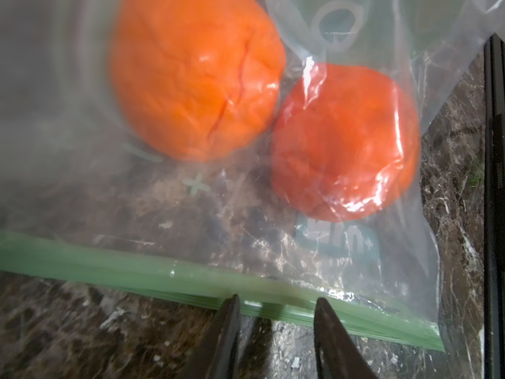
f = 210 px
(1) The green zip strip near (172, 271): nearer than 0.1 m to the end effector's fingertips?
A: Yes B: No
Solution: A
